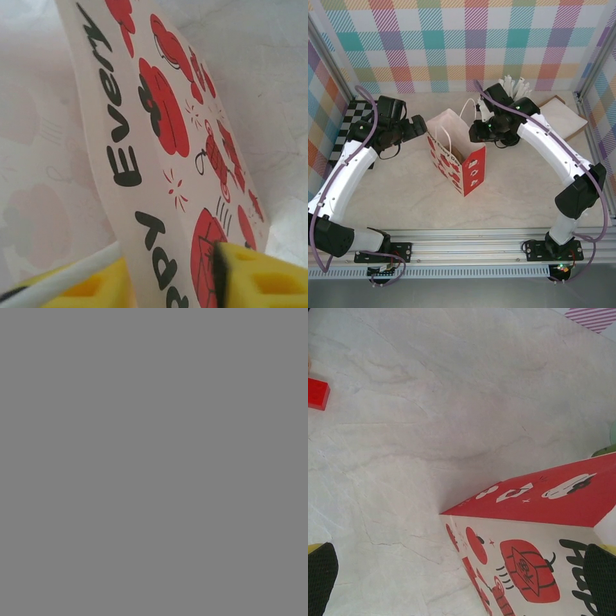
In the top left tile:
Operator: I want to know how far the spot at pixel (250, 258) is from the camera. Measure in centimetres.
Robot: 7.5 centimetres
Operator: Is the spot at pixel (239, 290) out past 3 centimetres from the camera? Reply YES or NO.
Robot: YES
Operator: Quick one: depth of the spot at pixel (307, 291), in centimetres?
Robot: 5.8 centimetres
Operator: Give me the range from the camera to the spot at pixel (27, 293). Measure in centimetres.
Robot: 6.3 centimetres
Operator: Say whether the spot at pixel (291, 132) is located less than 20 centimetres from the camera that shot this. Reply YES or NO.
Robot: NO
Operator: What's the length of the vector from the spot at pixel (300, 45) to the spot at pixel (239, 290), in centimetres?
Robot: 29.3 centimetres
